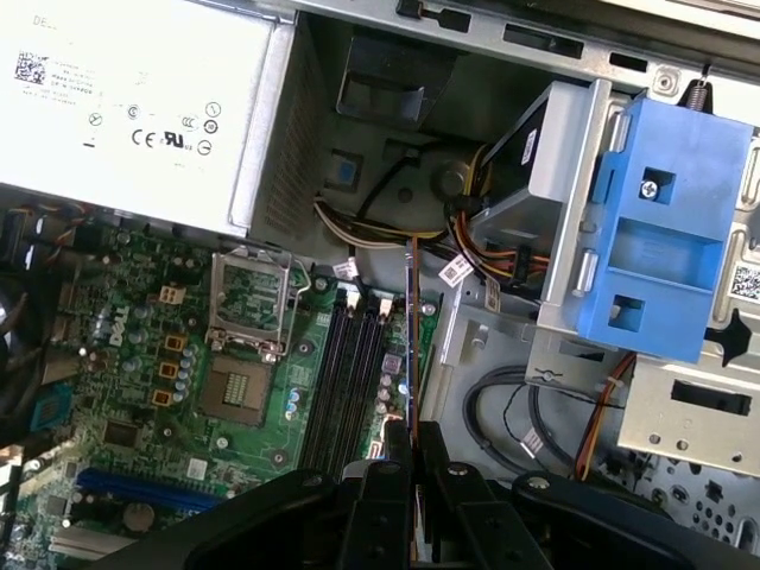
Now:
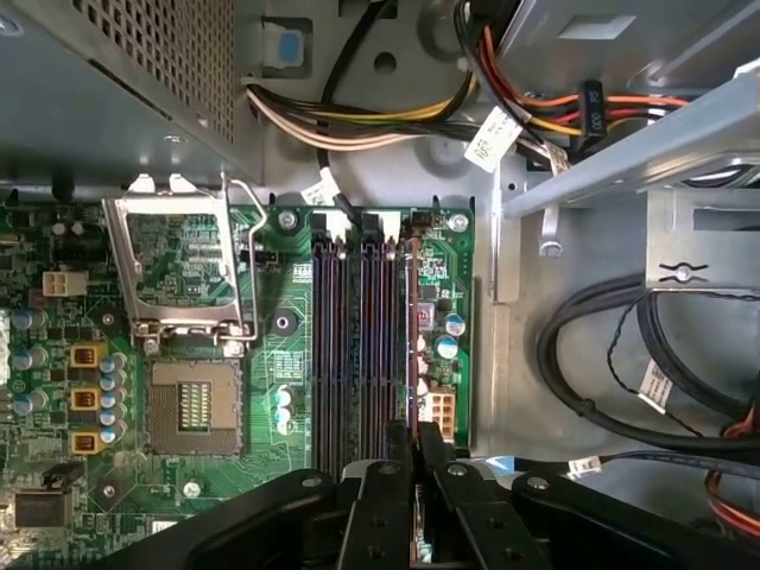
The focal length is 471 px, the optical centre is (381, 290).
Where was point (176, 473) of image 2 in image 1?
[213, 430]
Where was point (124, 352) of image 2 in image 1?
[197, 344]
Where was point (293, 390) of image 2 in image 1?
[301, 392]
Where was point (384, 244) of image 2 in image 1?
[378, 315]
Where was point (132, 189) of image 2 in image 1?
[234, 252]
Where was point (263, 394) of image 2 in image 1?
[280, 391]
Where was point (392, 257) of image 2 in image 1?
[382, 323]
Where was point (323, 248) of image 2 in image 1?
[340, 310]
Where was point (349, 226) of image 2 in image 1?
[359, 297]
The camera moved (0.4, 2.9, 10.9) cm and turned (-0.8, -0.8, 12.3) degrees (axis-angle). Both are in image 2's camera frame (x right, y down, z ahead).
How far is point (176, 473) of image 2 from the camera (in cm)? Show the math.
In image 1: (213, 430)
Lens distortion: small
Corrected for the turn = (213, 430) rotated by (0.8, 0.8, -12.3) degrees = (254, 454)
Parallax in x = 254 - 176 = 78 px
Pixels from centre = 254 - 381 = -127 px
Depth = (focal length * move right - pixels from centre * move ahead) / parallax = (471 * 0.4 - (-127) * 10.9) / 78 = (188.4 - (-1384.3)) / 78 = 1572.7 / 78 = 20.2 cm
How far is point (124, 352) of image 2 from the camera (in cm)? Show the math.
In image 1: (197, 344)
Lens distortion: small
Corrected for the turn = (197, 344) rotated by (0.8, 0.8, -12.3) degrees = (220, 374)
Parallax in x = 220 - 124 = 96 px
Pixels from centre = 220 - 381 = -161 px
Depth = (focal length * move right - pixels from centre * move ahead) / parallax = (471 * 0.4 - (-161) * 10.9) / 96 = (188.4 - (-1754.9)) / 96 = 1943.3 / 96 = 20.2 cm
